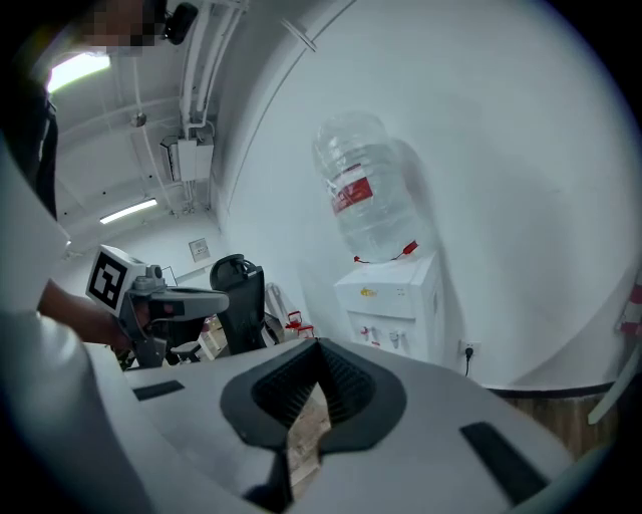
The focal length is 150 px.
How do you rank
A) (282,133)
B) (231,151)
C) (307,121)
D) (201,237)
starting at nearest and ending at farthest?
(307,121), (282,133), (231,151), (201,237)

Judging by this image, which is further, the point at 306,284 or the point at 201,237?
the point at 201,237

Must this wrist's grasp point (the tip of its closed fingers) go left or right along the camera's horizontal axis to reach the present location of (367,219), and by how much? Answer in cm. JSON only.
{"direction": "right", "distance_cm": 13.5}

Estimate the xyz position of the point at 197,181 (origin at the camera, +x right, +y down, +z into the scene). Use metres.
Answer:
(-2.429, -1.534, 2.293)

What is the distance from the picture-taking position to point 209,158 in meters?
1.703

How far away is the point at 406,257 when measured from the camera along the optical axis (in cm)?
41.8

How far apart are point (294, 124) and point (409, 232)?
3.093 ft

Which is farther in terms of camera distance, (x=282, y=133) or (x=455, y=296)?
(x=282, y=133)

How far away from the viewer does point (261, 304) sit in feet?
3.256

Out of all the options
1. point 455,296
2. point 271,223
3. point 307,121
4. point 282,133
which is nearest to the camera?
point 455,296

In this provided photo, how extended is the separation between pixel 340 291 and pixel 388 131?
623 millimetres

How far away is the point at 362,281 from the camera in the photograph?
422 millimetres

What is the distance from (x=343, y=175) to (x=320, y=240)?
0.555m

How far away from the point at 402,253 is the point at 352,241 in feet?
0.511

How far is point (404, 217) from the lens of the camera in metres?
0.376

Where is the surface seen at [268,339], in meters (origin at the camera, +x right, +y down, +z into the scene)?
(-0.326, 0.498, 0.849)

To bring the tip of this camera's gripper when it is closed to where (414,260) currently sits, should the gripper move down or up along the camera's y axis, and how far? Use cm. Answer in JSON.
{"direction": "up", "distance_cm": 5.0}

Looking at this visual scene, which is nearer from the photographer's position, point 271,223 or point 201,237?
point 271,223

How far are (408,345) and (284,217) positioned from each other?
3.620ft

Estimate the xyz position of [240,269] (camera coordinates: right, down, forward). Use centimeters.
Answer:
(-46.2, 5.8, 80.8)

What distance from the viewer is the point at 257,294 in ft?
3.129

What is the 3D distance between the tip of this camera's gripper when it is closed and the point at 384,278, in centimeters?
32.2

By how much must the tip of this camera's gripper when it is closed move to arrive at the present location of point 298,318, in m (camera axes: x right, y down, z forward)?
(-0.164, 0.396, 0.993)

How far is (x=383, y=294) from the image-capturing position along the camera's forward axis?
0.374 meters

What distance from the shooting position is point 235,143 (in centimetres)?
142.1

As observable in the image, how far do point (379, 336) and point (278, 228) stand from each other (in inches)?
43.81

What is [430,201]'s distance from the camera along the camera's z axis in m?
0.439
